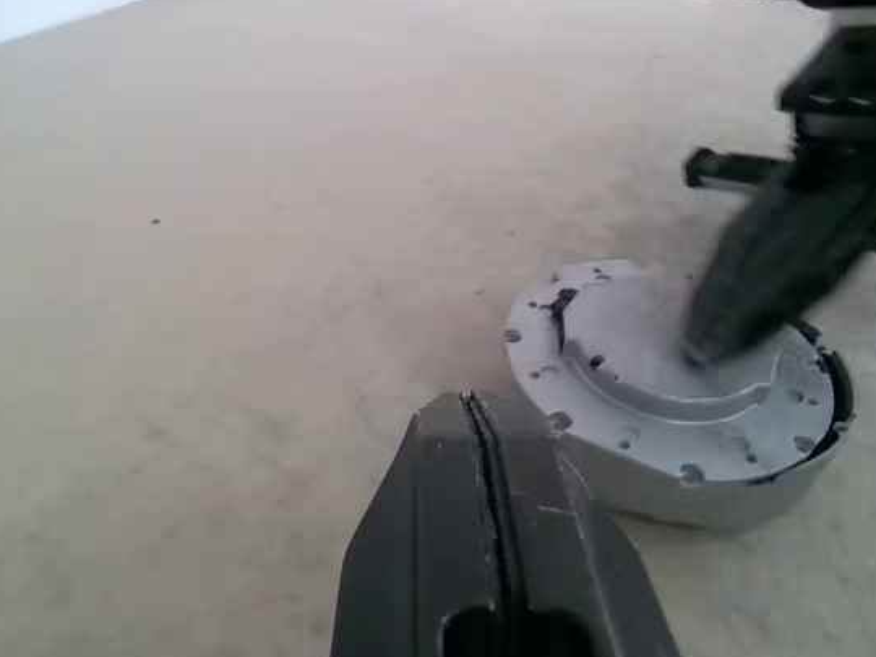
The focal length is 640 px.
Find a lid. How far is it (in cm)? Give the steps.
Location: (678, 403)
Endpoints: (504, 337), (827, 460)
Span in pixels = √((827 - 504)² + (460 - 337)²) = 346 px
True span ≈ 9.1 cm
Distance = focal length × true span / span in pixels = 640 × 9.1 / 346 = 16.8 cm
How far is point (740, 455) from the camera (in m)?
0.159
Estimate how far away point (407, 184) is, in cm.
32.6
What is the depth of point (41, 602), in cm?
16.5
